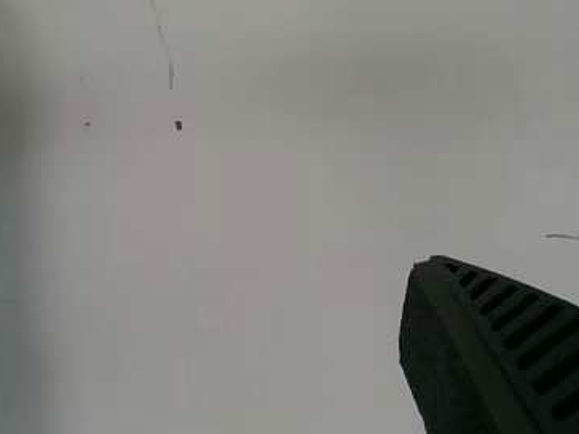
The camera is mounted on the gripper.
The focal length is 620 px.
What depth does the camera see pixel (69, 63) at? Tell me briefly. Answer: The picture puts pixel (69, 63) at a depth of 397 mm.
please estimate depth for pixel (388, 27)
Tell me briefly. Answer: Measured from the camera, pixel (388, 27) is 439 mm away.
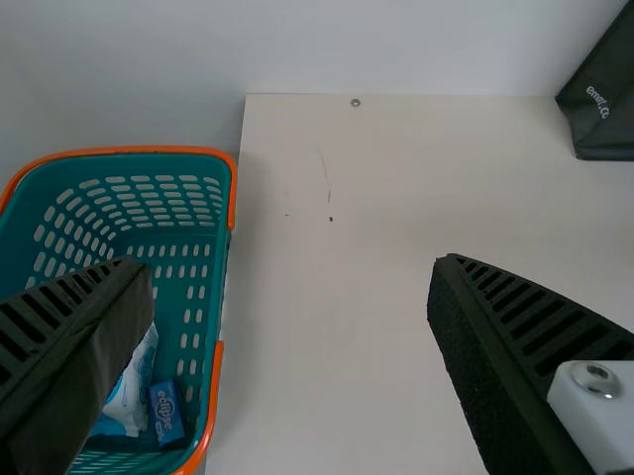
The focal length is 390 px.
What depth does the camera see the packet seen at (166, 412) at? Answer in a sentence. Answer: The picture puts the packet seen at (166, 412) at a depth of 504 mm.
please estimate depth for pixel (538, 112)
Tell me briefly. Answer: Measured from the camera, pixel (538, 112) is 588 mm away.
